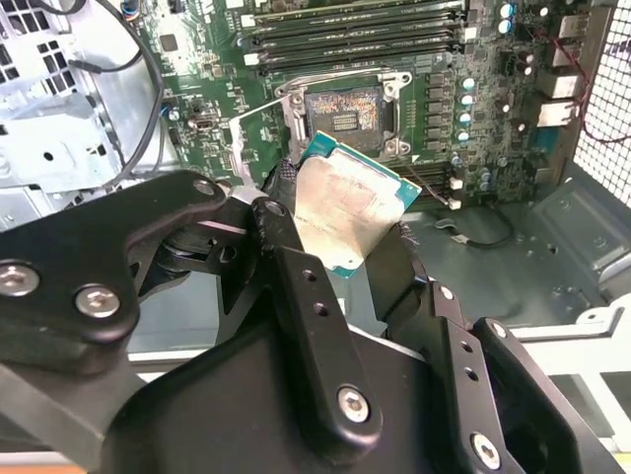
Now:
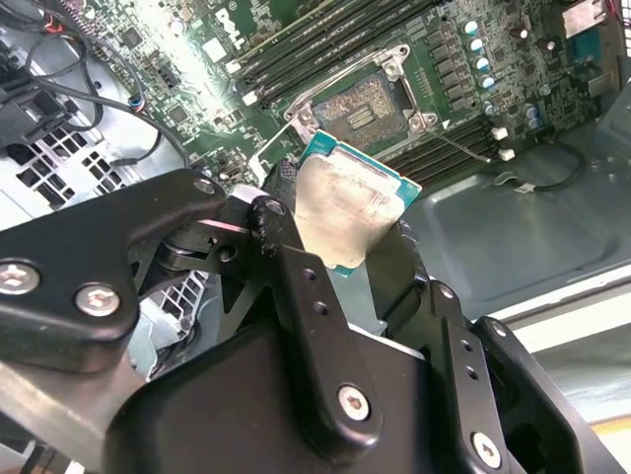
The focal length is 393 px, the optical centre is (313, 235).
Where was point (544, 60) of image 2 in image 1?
[511, 137]
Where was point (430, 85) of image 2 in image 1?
[415, 118]
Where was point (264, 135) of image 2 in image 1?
[249, 101]
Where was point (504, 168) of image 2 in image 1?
[447, 215]
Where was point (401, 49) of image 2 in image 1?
[404, 76]
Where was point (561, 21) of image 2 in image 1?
[538, 111]
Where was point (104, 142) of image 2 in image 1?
[69, 36]
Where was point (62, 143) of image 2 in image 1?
[21, 15]
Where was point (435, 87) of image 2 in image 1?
[419, 122]
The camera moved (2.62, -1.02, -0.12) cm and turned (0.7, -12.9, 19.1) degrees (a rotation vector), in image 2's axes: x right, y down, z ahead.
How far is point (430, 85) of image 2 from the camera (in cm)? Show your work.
Same point in image 1: (415, 118)
Lens distortion: small
With the camera's turn undone = (415, 118) rotated by (-0.7, 12.9, -19.1) degrees = (466, 70)
Parallax in x = 466 - 430 = 36 px
Pixels from centre = 466 - 313 = 153 px
Depth = (focal length * move right - pixels from centre * move ahead) / parallax = (393 * 2.62 - 153 * (-0.12)) / 36 = (1029.66 - (-18.36)) / 36 = 1048.02 / 36 = 29.1 cm
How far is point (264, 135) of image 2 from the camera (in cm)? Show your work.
Same point in image 1: (249, 101)
Lens distortion: small
With the camera's turn undone = (249, 101) rotated by (-0.7, 12.9, -19.1) degrees = (298, 122)
Parallax in x = 298 - 264 = 34 px
Pixels from centre = 298 - 313 = -15 px
Depth = (focal length * move right - pixels from centre * move ahead) / parallax = (393 * 2.62 - (-15) * (-0.12)) / 34 = (1029.66 - 1.8) / 34 = 1027.86 / 34 = 30.2 cm
